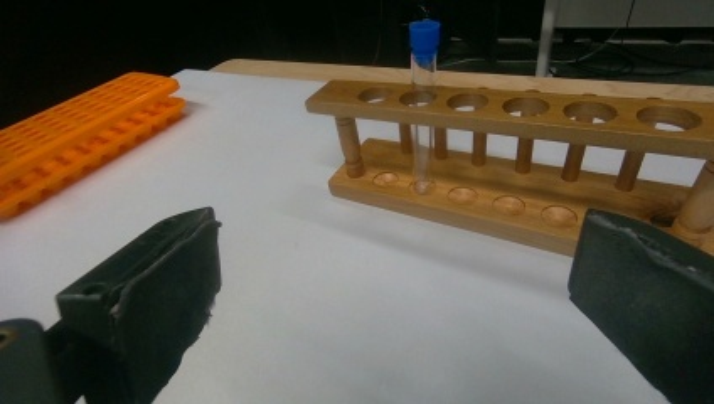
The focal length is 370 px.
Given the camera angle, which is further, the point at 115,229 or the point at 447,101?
the point at 115,229

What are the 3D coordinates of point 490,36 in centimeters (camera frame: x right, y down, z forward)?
(57.2, -70.3, 154.7)

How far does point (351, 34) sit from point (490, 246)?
1.485 metres

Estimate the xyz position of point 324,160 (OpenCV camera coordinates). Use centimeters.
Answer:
(-3.0, -3.8, 34.3)

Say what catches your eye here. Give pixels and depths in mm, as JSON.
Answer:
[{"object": "wooden rack", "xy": [507, 118], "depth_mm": 186}]

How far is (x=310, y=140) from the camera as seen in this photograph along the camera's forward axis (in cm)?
37.6

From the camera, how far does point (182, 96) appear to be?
1.788 feet

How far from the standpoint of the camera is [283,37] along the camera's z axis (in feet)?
5.172

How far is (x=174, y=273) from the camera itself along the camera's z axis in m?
0.070

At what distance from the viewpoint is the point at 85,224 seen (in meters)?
0.336

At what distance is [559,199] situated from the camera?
0.761 ft

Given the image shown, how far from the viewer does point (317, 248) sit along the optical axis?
26.0cm

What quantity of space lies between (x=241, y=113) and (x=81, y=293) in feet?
1.420

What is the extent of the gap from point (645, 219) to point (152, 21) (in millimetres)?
1361

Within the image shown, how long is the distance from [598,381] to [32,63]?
3.864ft

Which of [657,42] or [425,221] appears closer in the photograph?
[425,221]

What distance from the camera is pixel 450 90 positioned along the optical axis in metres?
0.219
